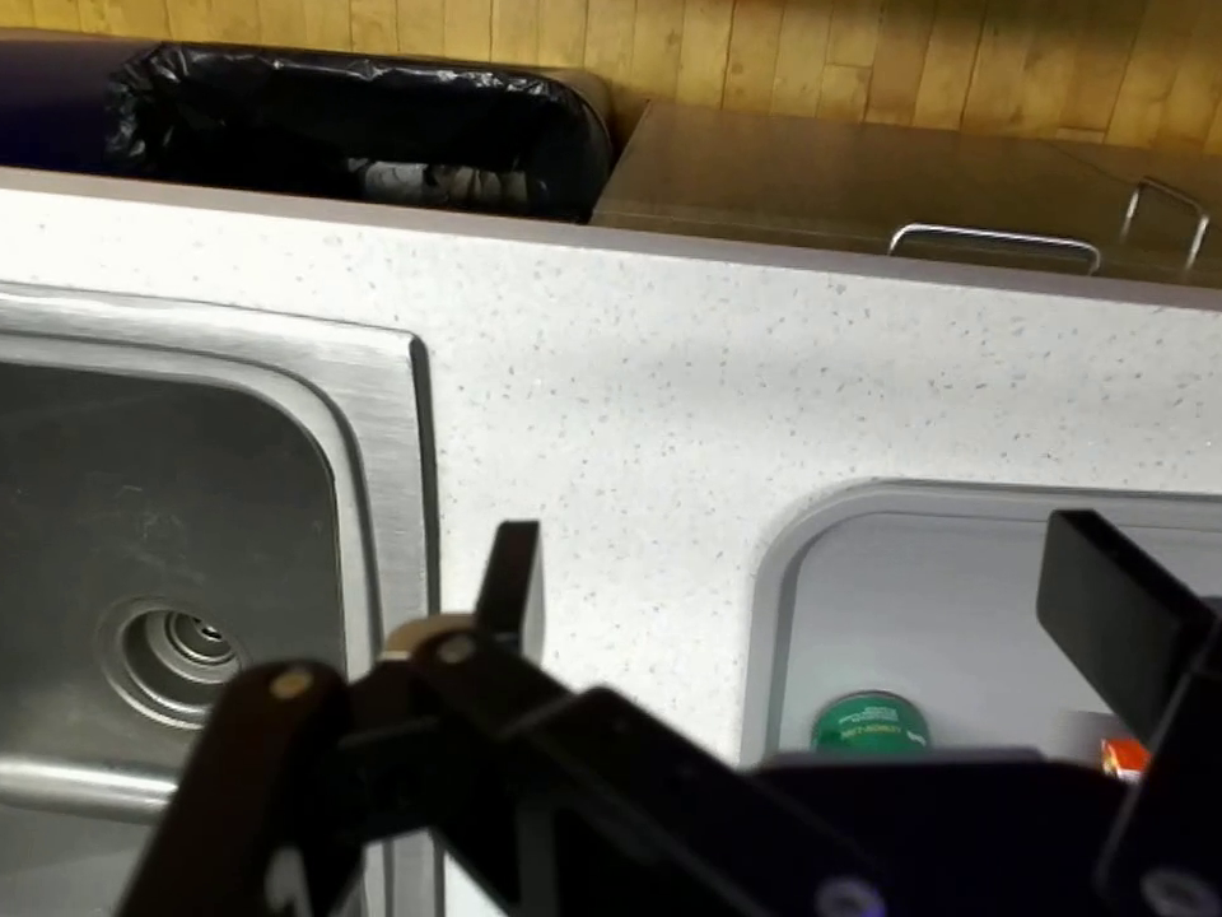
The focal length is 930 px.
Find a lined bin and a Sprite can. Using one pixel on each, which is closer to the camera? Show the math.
Lined bin: pixel (357, 122), depth ≈ 72.8 cm
Sprite can: pixel (870, 722), depth ≈ 43.8 cm
Compare the depths: 43.8 < 72.8
Closer: Sprite can
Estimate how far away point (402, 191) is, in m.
0.762
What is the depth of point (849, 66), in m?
1.078
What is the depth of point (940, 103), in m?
1.086
